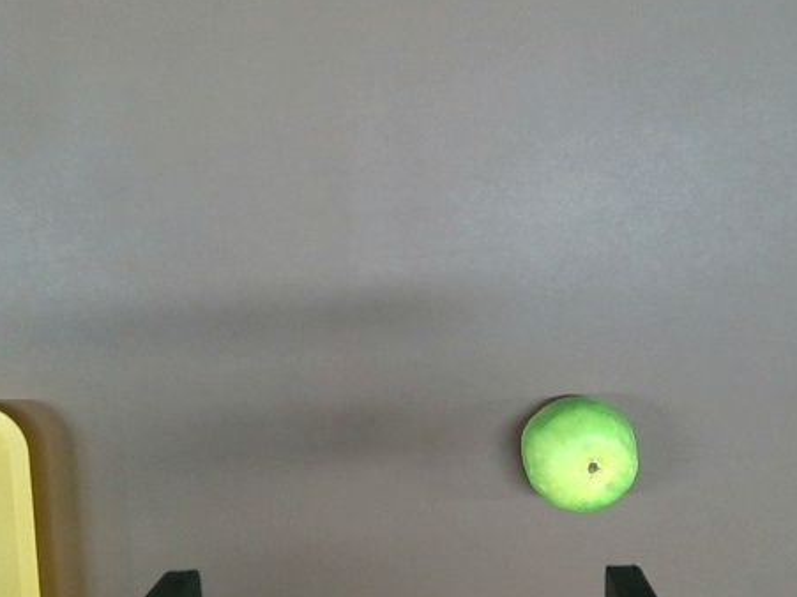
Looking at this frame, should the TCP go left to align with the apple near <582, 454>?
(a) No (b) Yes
(a)
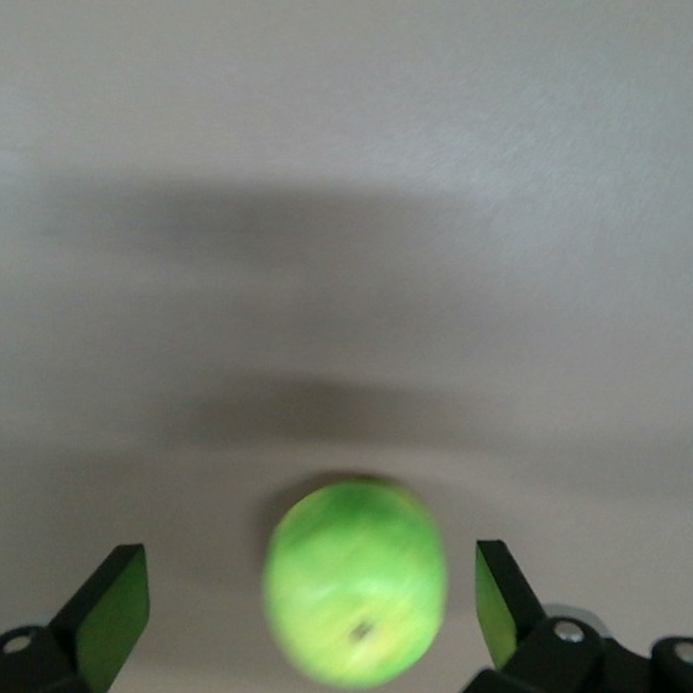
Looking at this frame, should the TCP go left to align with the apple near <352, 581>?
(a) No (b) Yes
(a)
